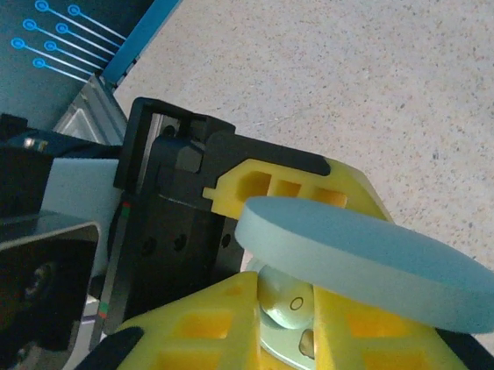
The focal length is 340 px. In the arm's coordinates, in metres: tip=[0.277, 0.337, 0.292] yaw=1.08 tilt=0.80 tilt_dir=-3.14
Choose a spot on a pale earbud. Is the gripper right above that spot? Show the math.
Pale earbud: at (294, 300)
Going straight down, the gripper lands at: (287, 290)
Error right in the picture ≈ 0.005 m
Error up in the picture ≈ -0.002 m
Picture right, in the arm's axes = (cos(yaw), sin(yaw)) = (cos(1.08), sin(1.08)) = (0.471, 0.882)
Picture up, in the arm's axes = (-sin(yaw), cos(yaw)) = (-0.882, 0.471)
Move = error right × picture right + error up × picture up = 0.005 × (0.471, 0.882) + (-0.002) × (-0.882, 0.471) = (0.004, 0.003) m
Target = tip + move = (0.277, 0.337) + (0.004, 0.003) = (0.281, 0.340) m
Distance to move = √(0.004² + 0.003²) = 0.005 m
Lined up (within 0.02 m)? 0.005 < 0.02, so yes
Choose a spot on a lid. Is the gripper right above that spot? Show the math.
Lid: at (377, 265)
Going straight down, the gripper lands at: (287, 290)
Error right in the picture ≈ 0.031 m
Error up in the picture ≈ 0.008 m
Picture right, in the arm's axes = (cos(yaw), sin(yaw)) = (cos(1.08), sin(1.08)) = (0.471, 0.882)
Picture up, in the arm's axes = (-sin(yaw), cos(yaw)) = (-0.882, 0.471)
Move = error right × picture right + error up × picture up = 0.031 × (0.471, 0.882) + 0.008 × (-0.882, 0.471) = (0.008, 0.031) m
Target = tip + move = (0.277, 0.337) + (0.008, 0.031) = (0.285, 0.368) m
Distance to move = √(0.008² + 0.031²) = 0.032 m
Lined up (within 0.02 m)? 0.032 ≥ 0.02, so no
